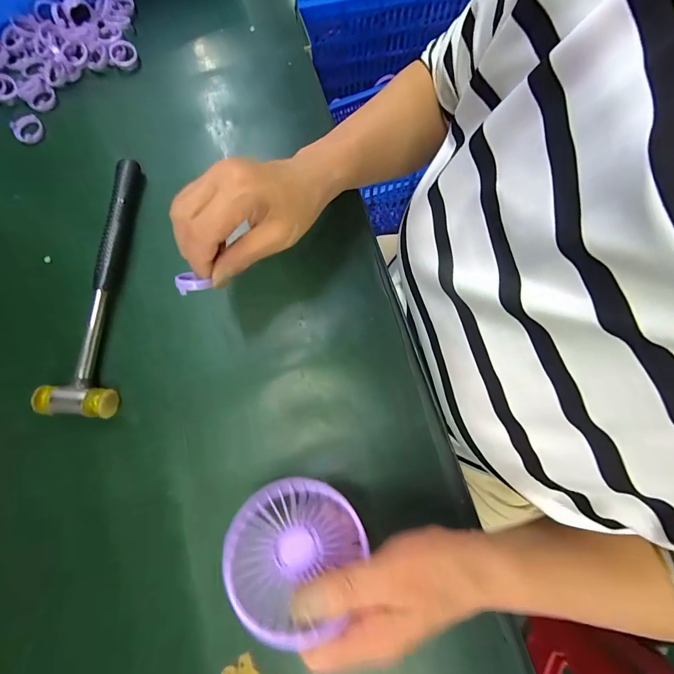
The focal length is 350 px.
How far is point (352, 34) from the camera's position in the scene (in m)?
0.928

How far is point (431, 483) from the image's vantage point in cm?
29.0

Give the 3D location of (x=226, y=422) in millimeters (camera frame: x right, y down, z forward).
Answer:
(-94, 73, 293)

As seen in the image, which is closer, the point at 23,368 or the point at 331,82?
the point at 23,368

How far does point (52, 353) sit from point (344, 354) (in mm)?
503

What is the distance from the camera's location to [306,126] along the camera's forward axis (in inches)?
14.33

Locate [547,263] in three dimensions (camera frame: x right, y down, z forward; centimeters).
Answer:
(10.3, -3.5, 17.1)

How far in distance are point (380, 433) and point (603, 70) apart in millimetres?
261

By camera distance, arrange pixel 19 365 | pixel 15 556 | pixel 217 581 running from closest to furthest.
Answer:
pixel 217 581 < pixel 15 556 < pixel 19 365

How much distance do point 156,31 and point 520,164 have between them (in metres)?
0.423

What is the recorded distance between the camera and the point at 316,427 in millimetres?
298

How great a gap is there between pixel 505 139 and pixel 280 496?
0.863 ft

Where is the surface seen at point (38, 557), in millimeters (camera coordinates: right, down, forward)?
(-271, 201, 310)

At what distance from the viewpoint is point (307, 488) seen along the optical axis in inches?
9.80

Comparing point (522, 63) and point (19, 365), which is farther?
point (19, 365)

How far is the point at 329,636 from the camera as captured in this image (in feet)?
0.616

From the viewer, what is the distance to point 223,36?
37.8 centimetres

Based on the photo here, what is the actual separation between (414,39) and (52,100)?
0.954 m

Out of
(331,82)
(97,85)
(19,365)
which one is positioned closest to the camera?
(97,85)

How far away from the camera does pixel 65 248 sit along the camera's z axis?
0.485m

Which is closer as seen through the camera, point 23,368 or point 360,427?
point 360,427

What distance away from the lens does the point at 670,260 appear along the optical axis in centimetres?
13.2

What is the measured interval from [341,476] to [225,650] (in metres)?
0.154
